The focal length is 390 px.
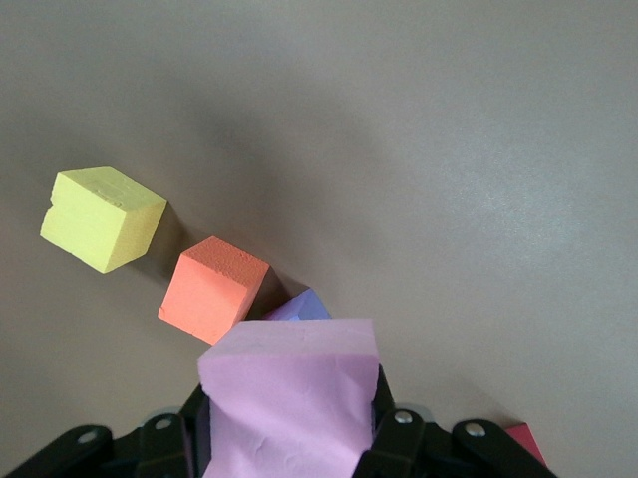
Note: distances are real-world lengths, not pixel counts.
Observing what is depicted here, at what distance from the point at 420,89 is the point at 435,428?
24.9cm

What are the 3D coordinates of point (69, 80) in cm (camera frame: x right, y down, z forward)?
(-22.0, -14.0, 33.3)

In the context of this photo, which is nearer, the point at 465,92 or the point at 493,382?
the point at 465,92

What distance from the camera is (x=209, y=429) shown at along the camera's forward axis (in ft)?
0.434

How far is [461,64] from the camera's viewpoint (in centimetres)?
28.3

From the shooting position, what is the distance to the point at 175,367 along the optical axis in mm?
392

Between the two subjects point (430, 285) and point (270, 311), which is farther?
point (270, 311)

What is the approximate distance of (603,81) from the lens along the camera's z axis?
0.271 metres

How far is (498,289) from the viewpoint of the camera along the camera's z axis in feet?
1.048

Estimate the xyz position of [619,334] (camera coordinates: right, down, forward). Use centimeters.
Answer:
(24.4, 7.7, 31.3)

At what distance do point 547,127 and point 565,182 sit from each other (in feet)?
0.145

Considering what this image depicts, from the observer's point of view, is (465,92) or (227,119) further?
(227,119)

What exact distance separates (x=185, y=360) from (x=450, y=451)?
337mm

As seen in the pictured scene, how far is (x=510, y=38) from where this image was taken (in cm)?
27.4

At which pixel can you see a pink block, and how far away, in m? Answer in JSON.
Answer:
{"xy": [290, 399], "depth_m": 0.124}

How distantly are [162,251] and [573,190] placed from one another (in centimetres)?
35.2

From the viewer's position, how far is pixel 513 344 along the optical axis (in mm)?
329

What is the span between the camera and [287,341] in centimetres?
13.9
